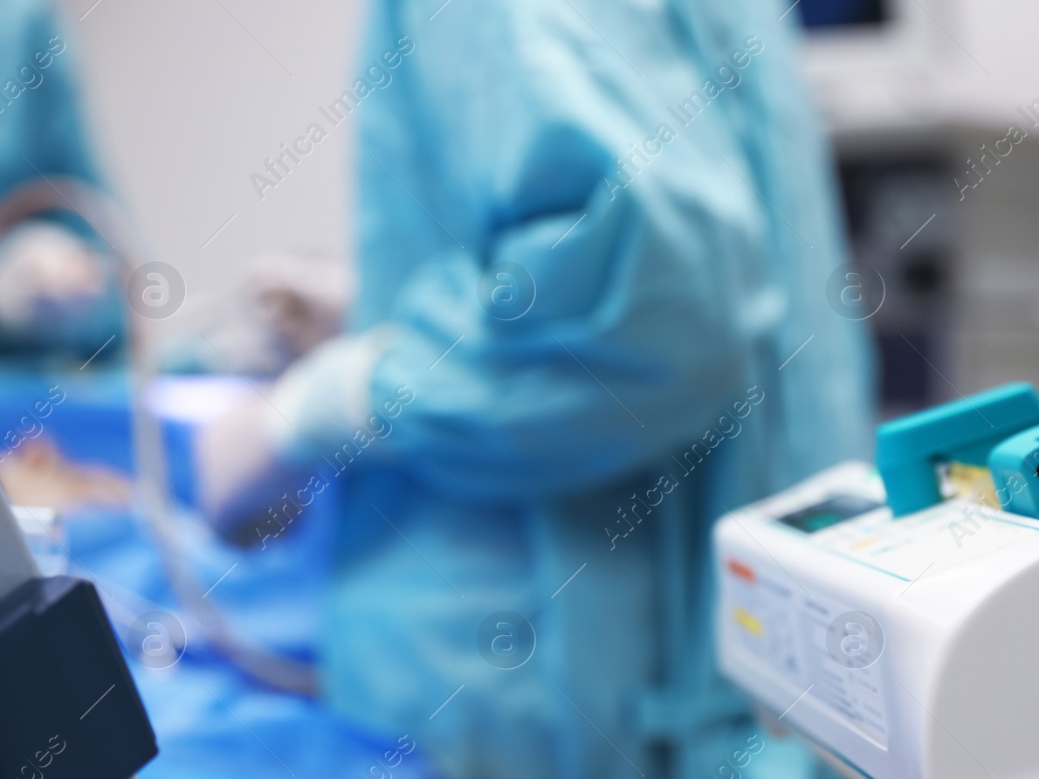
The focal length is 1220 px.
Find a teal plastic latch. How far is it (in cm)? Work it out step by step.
Location: (951, 440)
Opposite edges: (881, 477), (1037, 393)
Size in pixels = sqrt((1037 - 881)^2 + (477 - 393)^2) = 177 px
Physical size: about 6.1 cm
Depth = focal length * physical size / size in pixels = 1220 * 6.1 / 177 = 42.0 cm
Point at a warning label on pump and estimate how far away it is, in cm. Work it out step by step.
Location: (811, 645)
Opposite edges: (723, 575), (885, 717)
Size in pixels = sqrt((885 - 723)^2 + (717 - 575)^2) = 215 px
Physical size: about 7.3 cm
Depth = focal length * physical size / size in pixels = 1220 * 7.3 / 215 = 41.4 cm
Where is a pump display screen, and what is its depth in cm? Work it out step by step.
Location: (828, 513)
Opposite edges: (783, 523), (878, 502)
Size in pixels = sqrt((878 - 783)^2 + (523 - 502)^2) = 97 px
Physical size: about 3.7 cm
Depth = focal length * physical size / size in pixels = 1220 * 3.7 / 97 = 46.5 cm
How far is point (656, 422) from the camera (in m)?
0.68
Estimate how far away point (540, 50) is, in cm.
62.0
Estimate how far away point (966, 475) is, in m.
0.43
